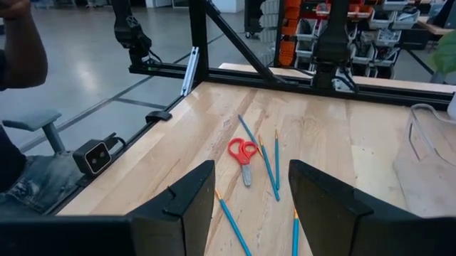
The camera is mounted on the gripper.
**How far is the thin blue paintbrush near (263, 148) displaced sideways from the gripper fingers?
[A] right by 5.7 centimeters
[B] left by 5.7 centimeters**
A

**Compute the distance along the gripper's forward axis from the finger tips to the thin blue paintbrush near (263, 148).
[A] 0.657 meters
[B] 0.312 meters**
B

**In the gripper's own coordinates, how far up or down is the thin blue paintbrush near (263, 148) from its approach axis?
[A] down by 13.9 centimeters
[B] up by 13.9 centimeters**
A

